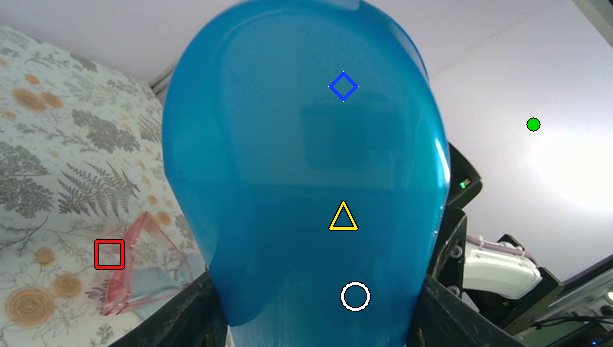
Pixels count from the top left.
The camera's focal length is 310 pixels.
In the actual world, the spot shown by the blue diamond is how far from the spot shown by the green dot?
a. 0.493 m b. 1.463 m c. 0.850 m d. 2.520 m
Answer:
c. 0.850 m
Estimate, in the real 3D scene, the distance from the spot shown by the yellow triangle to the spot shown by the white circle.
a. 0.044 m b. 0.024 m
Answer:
b. 0.024 m
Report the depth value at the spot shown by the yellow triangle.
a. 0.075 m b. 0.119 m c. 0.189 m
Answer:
a. 0.075 m
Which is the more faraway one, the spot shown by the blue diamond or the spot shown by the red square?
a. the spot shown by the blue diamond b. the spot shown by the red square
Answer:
b. the spot shown by the red square
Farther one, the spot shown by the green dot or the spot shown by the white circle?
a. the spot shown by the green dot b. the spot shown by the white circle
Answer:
a. the spot shown by the green dot
